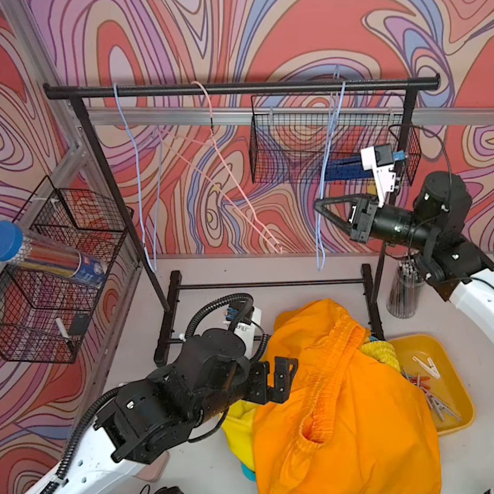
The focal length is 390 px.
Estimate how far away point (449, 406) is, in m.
0.91
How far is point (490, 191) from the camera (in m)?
1.10
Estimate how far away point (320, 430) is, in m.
0.72
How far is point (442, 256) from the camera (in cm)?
54.9
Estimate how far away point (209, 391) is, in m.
0.47
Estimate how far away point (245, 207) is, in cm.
113.1
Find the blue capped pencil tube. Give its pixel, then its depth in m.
(90, 270), 0.766 m
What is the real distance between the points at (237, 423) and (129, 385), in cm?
33.9
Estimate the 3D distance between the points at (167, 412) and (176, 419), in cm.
1.5
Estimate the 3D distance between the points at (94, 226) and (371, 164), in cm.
78.2
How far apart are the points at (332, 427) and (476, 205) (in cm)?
79.3
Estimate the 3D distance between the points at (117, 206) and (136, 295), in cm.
41.5
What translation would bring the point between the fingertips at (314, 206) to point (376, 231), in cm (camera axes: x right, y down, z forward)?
9.6, 4.7, -3.3
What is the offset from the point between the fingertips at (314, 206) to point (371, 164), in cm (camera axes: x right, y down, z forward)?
8.4, -5.1, -5.5
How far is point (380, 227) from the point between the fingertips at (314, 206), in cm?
11.6
